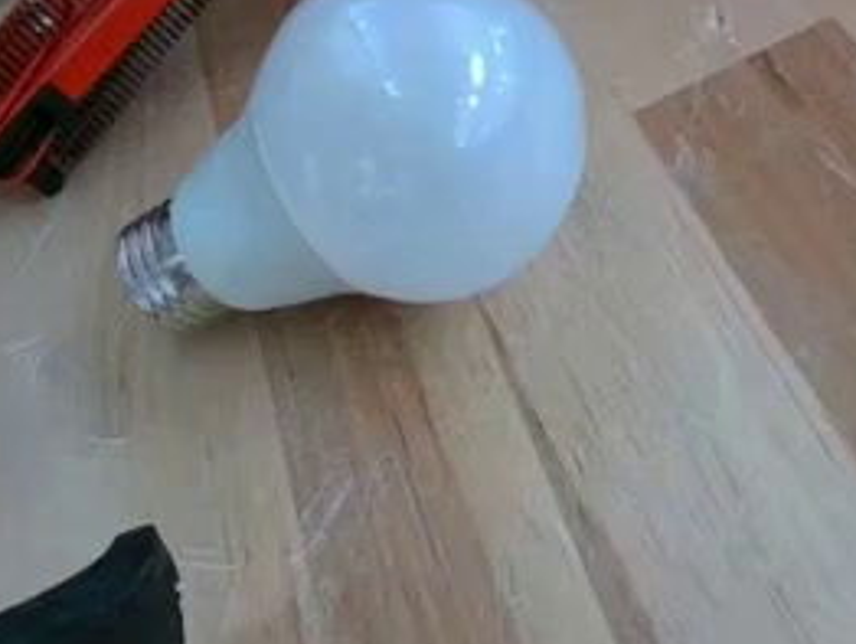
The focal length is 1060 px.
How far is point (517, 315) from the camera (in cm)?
19.5
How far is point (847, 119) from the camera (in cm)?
19.3
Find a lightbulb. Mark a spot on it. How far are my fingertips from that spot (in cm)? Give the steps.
Where the fingertips would meet: pixel (571, 583), depth: about 10.9 cm
Lightbulb: pixel (383, 184), depth: about 16.4 cm
Ahead = object depth - fingertip depth = 16.4 - 10.9 = 5.5 cm
Right of the fingertips: about -2.4 cm
Down from the fingertips: about -5.2 cm
Total distance = sqrt(ahead^2 + right^2 + down^2) = sqrt(5.5^2 + (-2.4)^2 + (-5.2)^2) = 7.9 cm
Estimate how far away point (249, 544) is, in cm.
18.8
